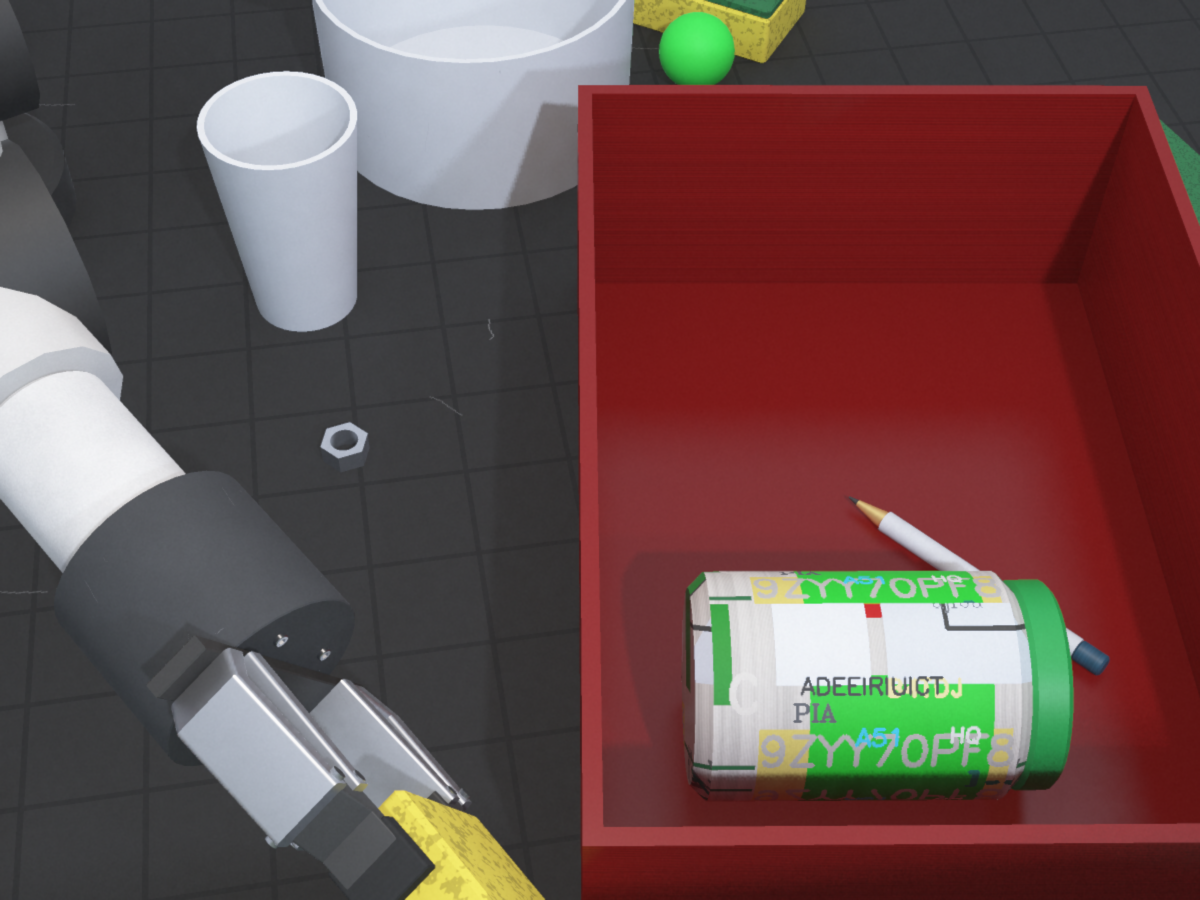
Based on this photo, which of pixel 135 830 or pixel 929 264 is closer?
pixel 135 830

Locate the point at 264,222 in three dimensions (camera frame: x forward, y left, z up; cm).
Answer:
(75.2, 15.3, 10.4)

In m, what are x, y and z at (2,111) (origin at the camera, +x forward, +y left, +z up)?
(0.794, 0.287, 0.163)

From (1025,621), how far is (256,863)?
30.1 cm

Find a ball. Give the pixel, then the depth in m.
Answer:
(696,49), 0.914 m

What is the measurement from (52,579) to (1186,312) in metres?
0.495

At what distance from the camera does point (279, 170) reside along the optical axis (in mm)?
725

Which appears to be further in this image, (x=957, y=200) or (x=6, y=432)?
(x=957, y=200)

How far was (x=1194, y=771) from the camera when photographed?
65.3 centimetres

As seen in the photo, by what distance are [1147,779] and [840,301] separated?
287 mm

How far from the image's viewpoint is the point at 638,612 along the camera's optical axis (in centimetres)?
70.1

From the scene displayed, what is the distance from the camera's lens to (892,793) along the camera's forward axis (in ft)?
1.984

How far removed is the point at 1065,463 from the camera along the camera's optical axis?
75.8 cm

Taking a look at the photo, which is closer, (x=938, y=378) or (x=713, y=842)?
(x=713, y=842)

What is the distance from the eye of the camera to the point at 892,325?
0.817 metres

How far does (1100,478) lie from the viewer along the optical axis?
75.3 cm

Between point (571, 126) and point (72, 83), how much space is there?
30.3 centimetres

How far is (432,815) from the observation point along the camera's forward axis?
50.2 cm

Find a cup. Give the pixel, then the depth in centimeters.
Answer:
[289, 202], 74.1 centimeters
